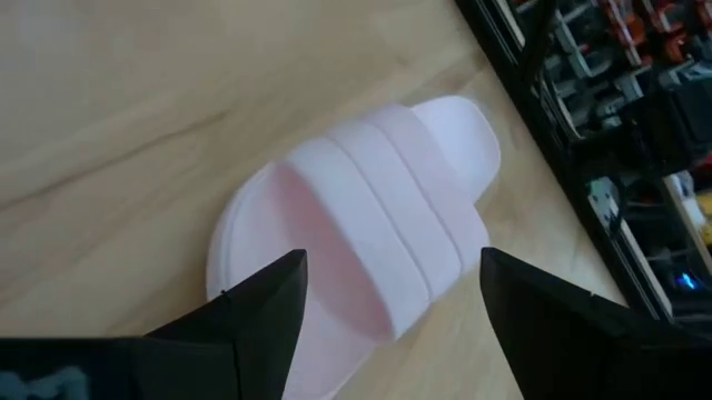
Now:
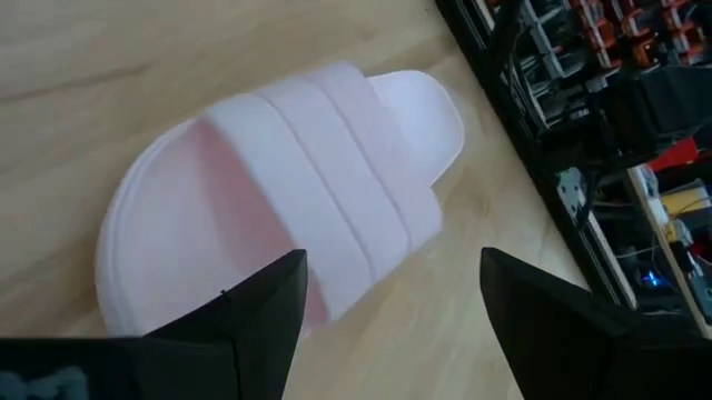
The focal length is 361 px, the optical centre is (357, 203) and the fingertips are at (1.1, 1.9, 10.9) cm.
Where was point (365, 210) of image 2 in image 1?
[422, 237]
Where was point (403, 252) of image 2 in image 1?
[457, 272]
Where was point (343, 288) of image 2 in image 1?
[406, 308]
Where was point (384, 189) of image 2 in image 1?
[437, 218]
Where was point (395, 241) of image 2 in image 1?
[449, 263]
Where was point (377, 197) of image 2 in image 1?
[432, 225]
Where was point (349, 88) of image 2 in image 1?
[404, 126]
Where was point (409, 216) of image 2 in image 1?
[459, 237]
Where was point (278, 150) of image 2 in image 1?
[349, 188]
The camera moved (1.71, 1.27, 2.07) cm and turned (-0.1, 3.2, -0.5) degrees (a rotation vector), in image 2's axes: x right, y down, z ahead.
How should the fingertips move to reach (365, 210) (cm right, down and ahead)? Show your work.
Match in image 1: (422, 237)
Lens distortion: small
Corrected for the turn = (422, 237) rotated by (0.1, -3.2, 0.5) degrees = (401, 237)
Parallax in x = 401 - 365 = 36 px
Pixels from centre = 401 - 357 = 44 px
Depth = (focal length * move right - pixels from centre * move ahead) / parallax = (361 * 1.71 - 44 * 2.07) / 36 = (617.31 - 91.08) / 36 = 526.23 / 36 = 14.6 cm
Right of the camera = (x - centre x) * depth / focal length = (365 - 357) * 14.6 / 361 = 0.3 cm
Down from the camera = (y - centre y) * depth / focal length = (210 - 203) * 14.6 / 361 = 0.3 cm
From the fingertips = (right, down, depth) - fingertips = (0.3, 0.3, 14.6) - (1.1, 1.9, 10.9) = (-0.8, -1.6, 3.7) cm
Between the fingers? no
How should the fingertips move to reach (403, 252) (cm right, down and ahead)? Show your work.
Match in image 1: (457, 272)
Lens distortion: small
Corrected for the turn = (457, 272) rotated by (0.1, -3.2, 0.5) degrees = (435, 271)
Parallax in x = 435 - 403 = 32 px
Pixels from centre = 435 - 357 = 78 px
Depth = (focal length * move right - pixels from centre * move ahead) / parallax = (361 * 1.71 - 78 * 2.07) / 32 = (617.31 - 161.46) / 32 = 455.85 / 32 = 14.2 cm
Right of the camera = (x - centre x) * depth / focal length = (403 - 357) * 14.2 / 361 = 1.8 cm
Down from the camera = (y - centre y) * depth / focal length = (252 - 203) * 14.2 / 361 = 1.9 cm
From the fingertips = (right, down, depth) - fingertips = (1.8, 1.9, 14.2) - (1.1, 1.9, 10.9) = (0.7, 0.0, 3.3) cm
Between the fingers? no
